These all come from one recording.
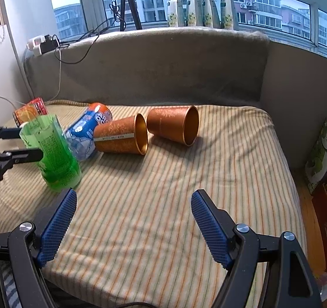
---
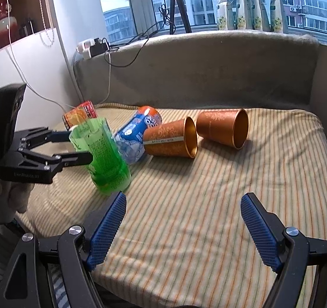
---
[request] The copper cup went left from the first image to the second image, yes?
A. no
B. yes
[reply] A
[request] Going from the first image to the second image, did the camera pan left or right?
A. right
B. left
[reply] B
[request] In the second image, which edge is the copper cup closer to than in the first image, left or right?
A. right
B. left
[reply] A
